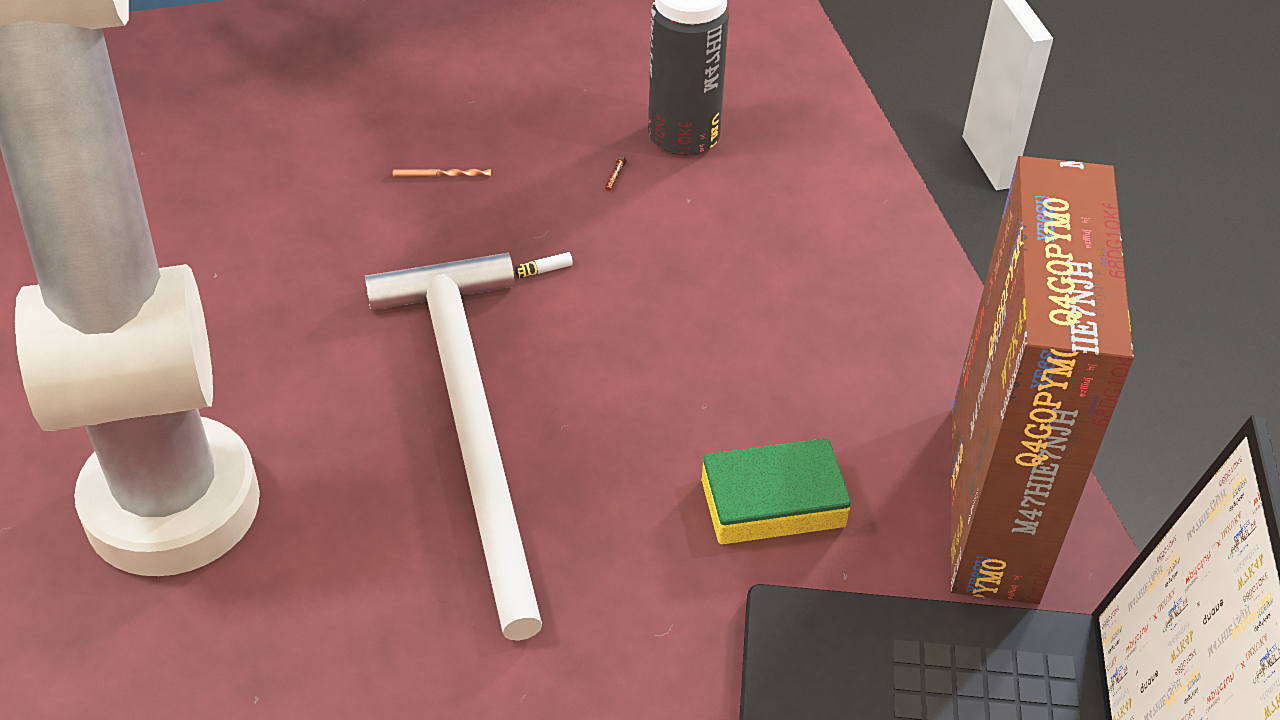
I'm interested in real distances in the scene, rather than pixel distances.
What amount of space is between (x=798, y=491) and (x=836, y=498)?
2.5cm

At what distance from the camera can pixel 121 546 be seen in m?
0.954

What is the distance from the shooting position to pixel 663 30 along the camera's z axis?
1185 millimetres

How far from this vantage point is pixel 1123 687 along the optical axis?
891mm

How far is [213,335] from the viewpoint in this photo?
1123 mm

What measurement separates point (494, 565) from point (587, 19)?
63.2 centimetres

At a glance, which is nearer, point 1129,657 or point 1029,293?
point 1029,293

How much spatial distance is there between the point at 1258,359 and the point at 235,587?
1914 millimetres

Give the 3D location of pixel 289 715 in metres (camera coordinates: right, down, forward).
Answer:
(-0.212, 0.215, 0.911)

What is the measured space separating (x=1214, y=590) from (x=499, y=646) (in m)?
0.424

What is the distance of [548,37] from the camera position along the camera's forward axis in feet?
4.542

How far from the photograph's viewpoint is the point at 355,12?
140.6 centimetres

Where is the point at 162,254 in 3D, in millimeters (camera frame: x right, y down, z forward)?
(-374, -83, 1181)

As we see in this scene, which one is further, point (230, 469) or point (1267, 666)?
point (230, 469)

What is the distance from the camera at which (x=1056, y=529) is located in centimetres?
91.5

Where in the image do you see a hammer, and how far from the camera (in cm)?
[472, 417], 104.0 cm

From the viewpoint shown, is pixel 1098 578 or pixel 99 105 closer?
pixel 99 105

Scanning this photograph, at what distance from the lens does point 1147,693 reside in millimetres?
859
